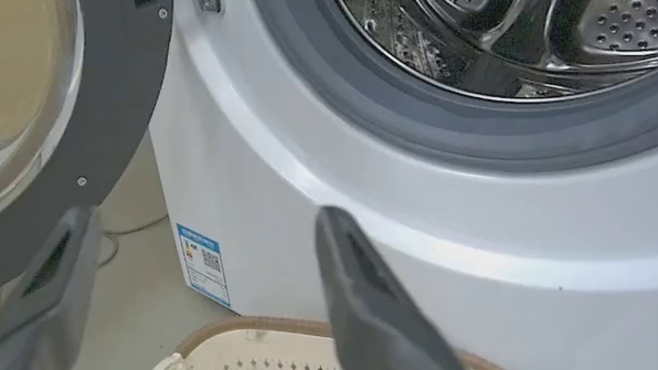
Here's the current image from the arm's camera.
> Depth-wise, how much farther is the point at (204, 353) than the point at (44, 180)?
(A) 19cm
(B) 10cm
(B)
> Give me the range from the camera to the point at (603, 187).
(A) 37cm
(B) 19cm
(A)
> The point at (44, 180) from the point at (163, 61), distance?
(A) 3cm
(B) 14cm
(C) 2cm
(D) 7cm
(B)
> Report the depth value at the point at (0, 119).
(A) 32cm
(B) 11cm
(C) 19cm
(D) 7cm
(A)
> Where along the depth axis is the point at (536, 226), counting from the camera?
(A) 23cm
(B) 72cm
(C) 41cm
(C)
> the depth at the point at (433, 355)?
(A) 4cm
(B) 11cm
(C) 6cm
(D) 8cm
(D)
> How far back from the lens is the point at (163, 61)?
(A) 19cm
(B) 64cm
(C) 43cm
(D) 28cm
(C)
